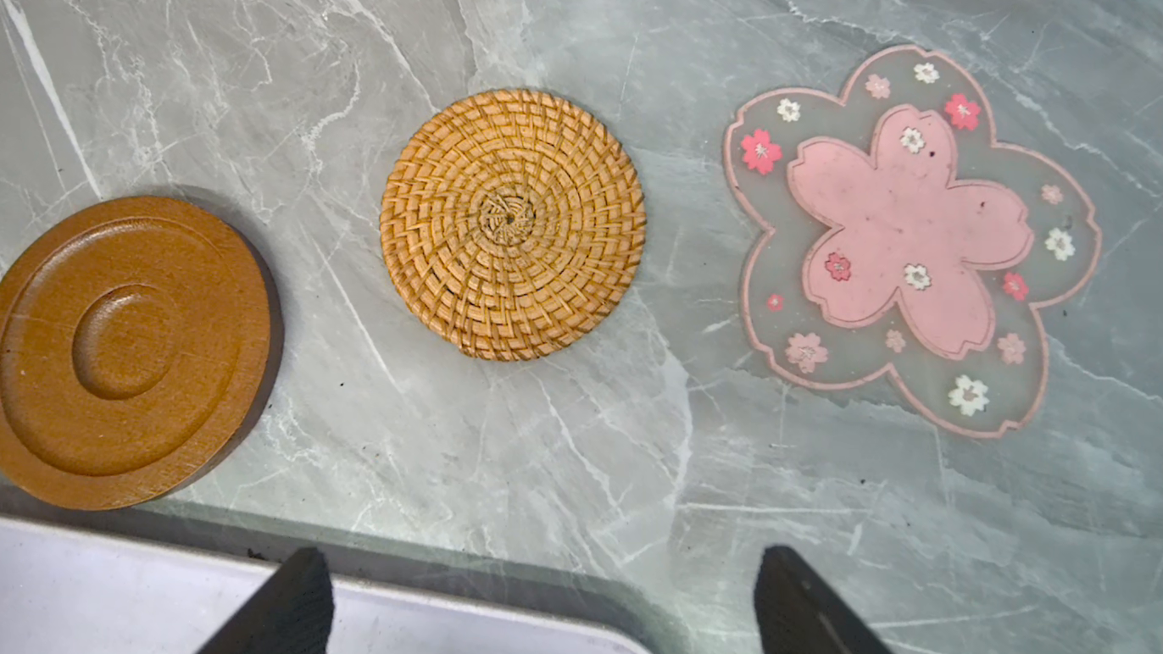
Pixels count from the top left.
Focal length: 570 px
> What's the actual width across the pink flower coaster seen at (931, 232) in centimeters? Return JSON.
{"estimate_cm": 14.9}
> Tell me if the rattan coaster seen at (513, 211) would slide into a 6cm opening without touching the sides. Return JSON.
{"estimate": false}
